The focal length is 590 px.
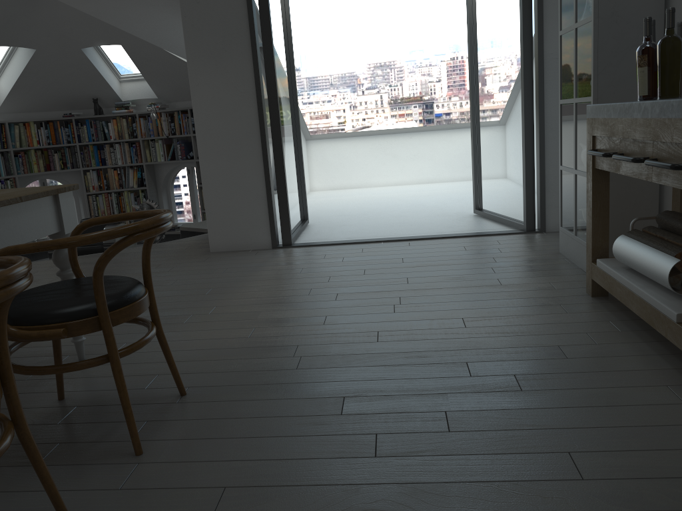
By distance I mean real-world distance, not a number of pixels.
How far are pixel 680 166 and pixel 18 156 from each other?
8.82m

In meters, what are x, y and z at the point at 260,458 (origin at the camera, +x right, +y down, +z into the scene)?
(-0.24, 0.67, 1.78)

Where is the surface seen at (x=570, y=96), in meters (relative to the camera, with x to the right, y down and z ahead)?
(6.67, -4.12, 17.17)

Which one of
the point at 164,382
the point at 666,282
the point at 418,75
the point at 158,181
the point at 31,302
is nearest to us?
the point at 31,302

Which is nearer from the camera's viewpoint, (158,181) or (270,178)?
(270,178)

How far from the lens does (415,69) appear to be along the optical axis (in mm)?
20466

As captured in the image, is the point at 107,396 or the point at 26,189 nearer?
the point at 107,396

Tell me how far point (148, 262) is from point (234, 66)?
284 cm

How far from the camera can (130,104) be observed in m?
9.07

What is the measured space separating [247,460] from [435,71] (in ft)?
65.2

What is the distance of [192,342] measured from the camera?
282 centimetres

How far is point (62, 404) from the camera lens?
7.40 feet

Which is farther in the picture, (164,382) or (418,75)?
(418,75)

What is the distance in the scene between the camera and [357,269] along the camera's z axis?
396cm

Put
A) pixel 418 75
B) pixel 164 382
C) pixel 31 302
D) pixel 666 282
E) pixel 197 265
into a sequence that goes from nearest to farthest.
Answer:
pixel 31 302 < pixel 666 282 < pixel 164 382 < pixel 197 265 < pixel 418 75

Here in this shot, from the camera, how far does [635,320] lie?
104 inches

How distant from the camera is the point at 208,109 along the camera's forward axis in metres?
4.67

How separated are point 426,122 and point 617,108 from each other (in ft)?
61.2

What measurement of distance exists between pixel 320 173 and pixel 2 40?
4.38 m

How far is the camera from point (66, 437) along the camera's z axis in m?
2.00

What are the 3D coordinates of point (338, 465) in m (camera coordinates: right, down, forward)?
(-0.01, 0.66, 1.71)

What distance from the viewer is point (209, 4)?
14.8 feet

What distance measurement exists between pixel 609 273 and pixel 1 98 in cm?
857
